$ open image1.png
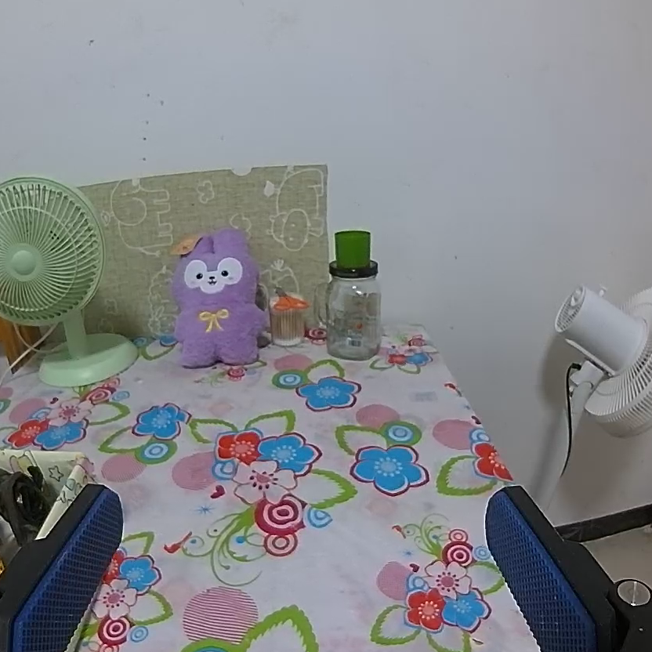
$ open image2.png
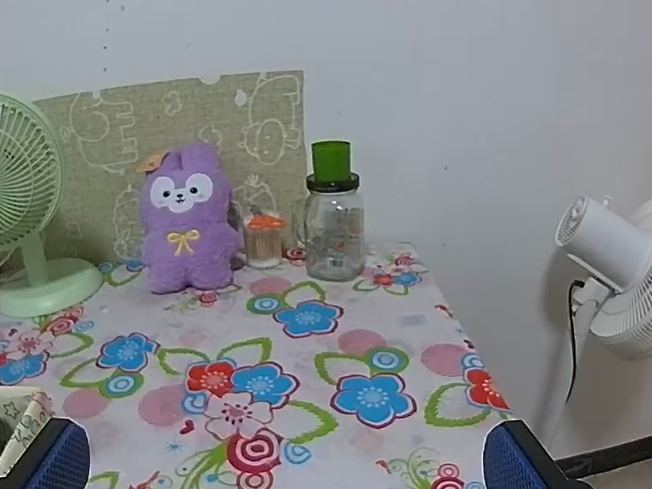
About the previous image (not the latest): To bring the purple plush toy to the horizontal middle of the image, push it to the right.
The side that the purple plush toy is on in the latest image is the left.
